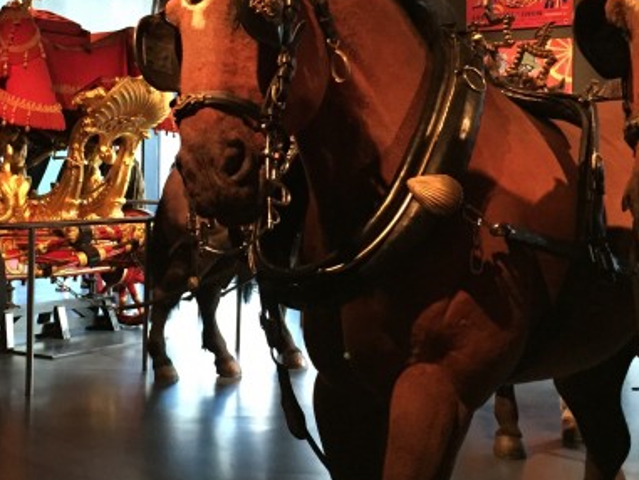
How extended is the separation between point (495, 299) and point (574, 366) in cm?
54

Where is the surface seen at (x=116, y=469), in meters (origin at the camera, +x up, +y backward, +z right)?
(-0.88, -3.86, -0.79)

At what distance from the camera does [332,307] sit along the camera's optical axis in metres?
1.91

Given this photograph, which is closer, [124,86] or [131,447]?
[131,447]

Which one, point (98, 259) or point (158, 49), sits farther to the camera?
point (98, 259)

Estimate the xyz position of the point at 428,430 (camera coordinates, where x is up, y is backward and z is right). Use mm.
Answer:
(-325, -1774, 184)

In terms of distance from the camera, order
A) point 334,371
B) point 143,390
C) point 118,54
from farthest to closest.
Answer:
point 118,54 → point 143,390 → point 334,371

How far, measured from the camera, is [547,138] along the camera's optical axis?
219cm

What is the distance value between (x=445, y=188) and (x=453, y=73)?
0.28 metres

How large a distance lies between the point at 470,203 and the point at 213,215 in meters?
0.54

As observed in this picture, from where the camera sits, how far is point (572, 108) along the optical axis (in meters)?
2.31

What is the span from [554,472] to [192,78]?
293cm

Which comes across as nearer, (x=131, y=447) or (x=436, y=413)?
(x=436, y=413)

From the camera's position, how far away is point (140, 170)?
7300 mm

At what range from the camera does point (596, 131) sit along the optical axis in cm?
221

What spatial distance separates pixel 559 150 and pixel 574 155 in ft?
0.21

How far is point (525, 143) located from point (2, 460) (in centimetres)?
270

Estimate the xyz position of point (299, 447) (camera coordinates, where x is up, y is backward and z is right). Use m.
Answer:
(-0.86, -4.23, -0.09)

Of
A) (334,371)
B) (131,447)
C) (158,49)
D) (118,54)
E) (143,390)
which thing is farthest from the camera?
(118,54)

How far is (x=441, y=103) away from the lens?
1.85m

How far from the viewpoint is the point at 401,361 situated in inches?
73.0

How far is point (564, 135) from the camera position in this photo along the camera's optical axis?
90.1 inches

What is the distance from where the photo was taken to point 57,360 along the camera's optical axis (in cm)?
584
